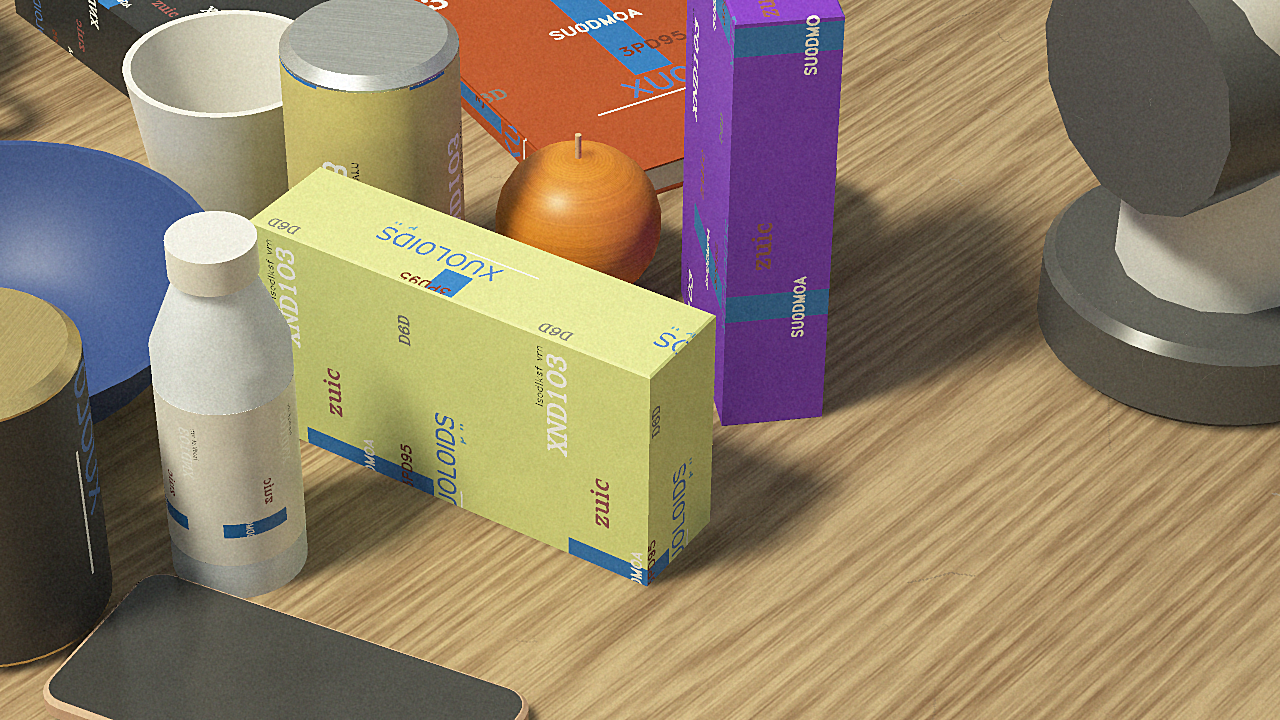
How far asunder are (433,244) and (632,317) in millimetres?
81

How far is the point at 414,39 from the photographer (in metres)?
1.090

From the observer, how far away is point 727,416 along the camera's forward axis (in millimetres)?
1104

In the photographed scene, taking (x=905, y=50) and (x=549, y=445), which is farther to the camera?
(x=905, y=50)

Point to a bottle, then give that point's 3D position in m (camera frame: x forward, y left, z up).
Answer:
(227, 412), at (0.980, 0.135, -0.017)

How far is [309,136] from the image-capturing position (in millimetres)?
1090

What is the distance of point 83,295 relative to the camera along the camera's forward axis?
1156 millimetres

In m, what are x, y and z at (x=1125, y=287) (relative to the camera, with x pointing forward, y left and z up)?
(1.120, -0.182, 0.027)

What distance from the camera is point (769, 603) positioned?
102.9cm

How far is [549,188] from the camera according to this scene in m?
1.134

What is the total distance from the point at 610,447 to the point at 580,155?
0.566 ft

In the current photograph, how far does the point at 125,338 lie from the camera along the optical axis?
1.135 meters

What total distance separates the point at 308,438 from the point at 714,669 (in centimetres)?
18.9

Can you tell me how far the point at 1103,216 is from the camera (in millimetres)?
1158

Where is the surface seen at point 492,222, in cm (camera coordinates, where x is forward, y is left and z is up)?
(121.2, 6.0, 5.6)

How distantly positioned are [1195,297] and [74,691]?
43.2 centimetres
